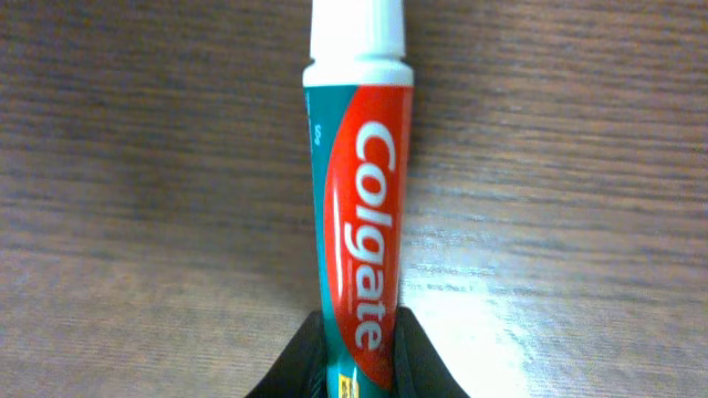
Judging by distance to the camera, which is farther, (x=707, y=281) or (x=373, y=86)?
(x=707, y=281)

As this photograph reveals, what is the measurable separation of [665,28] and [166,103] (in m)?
0.12

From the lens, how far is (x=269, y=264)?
99mm

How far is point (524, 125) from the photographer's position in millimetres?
88

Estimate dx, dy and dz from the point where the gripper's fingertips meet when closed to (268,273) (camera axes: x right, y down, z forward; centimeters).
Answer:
(-2.3, -1.4, 0.5)

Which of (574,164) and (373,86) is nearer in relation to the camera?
(373,86)

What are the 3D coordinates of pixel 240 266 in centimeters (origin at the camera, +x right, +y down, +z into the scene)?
(-3.1, 1.9, 10.0)

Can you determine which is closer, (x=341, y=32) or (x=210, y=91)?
(x=341, y=32)

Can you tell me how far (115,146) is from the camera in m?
0.09

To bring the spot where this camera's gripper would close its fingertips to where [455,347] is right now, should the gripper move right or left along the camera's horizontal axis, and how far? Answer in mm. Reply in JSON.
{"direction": "right", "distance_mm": 31}

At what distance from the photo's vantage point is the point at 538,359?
0.347 feet

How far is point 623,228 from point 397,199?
0.223 feet

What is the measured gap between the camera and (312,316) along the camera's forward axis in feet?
0.28

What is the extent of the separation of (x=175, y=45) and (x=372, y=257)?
6.7cm

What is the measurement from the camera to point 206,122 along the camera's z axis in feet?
0.29

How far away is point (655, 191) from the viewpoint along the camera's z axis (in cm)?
9.2

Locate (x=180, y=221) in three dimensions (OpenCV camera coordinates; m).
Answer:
(-0.046, 0.006, 0.096)

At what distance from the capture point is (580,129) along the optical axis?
0.290 feet

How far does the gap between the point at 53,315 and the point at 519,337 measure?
0.14m

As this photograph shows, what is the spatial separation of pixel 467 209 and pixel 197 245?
0.241 ft

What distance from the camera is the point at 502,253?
97mm

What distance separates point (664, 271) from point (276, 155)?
110 mm

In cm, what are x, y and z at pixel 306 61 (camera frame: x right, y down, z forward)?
(-1.0, -3.2, 8.5)

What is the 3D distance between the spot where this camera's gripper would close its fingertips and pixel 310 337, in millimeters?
21
